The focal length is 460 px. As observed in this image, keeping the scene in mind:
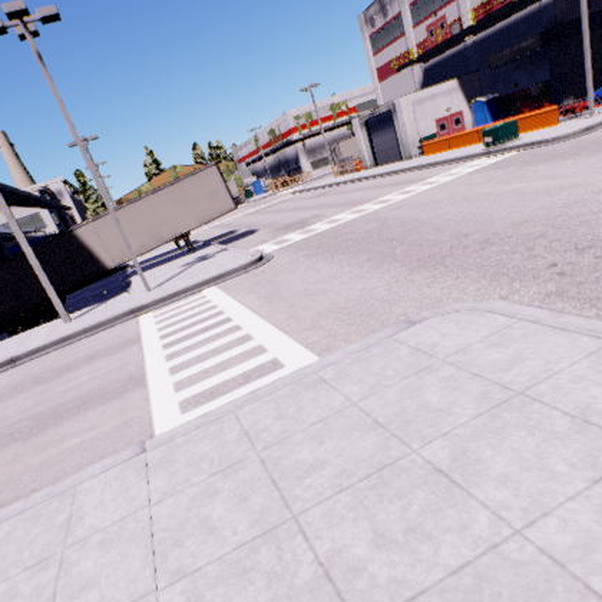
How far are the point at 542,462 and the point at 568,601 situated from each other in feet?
3.98

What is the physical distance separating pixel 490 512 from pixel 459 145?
3631 cm

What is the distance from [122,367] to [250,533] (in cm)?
807

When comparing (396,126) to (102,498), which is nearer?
(102,498)

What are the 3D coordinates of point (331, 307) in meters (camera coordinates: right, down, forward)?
(0.67, 0.18, 9.98)

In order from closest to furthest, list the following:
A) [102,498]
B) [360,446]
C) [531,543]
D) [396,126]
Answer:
[531,543], [360,446], [102,498], [396,126]

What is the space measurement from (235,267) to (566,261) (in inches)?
471

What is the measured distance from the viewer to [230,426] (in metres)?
5.72

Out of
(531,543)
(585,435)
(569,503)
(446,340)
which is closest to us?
(531,543)

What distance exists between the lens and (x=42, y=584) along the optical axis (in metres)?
3.95

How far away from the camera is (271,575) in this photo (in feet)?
10.6

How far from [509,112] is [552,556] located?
4481 cm

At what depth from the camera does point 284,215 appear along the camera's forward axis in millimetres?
34570

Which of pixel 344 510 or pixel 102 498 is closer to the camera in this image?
pixel 344 510

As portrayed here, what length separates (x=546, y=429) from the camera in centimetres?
382

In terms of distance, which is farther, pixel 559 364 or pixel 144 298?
pixel 144 298

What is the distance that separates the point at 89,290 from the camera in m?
35.8

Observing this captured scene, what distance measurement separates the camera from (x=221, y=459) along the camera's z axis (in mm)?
5034

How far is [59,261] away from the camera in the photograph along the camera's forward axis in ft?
83.2

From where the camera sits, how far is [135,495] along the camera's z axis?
4877 millimetres

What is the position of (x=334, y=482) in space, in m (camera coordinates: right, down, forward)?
(0.31, 1.67, 4.03)

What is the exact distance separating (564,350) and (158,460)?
15.9 ft

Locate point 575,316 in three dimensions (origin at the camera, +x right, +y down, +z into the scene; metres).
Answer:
(3.30, 0.20, 5.51)
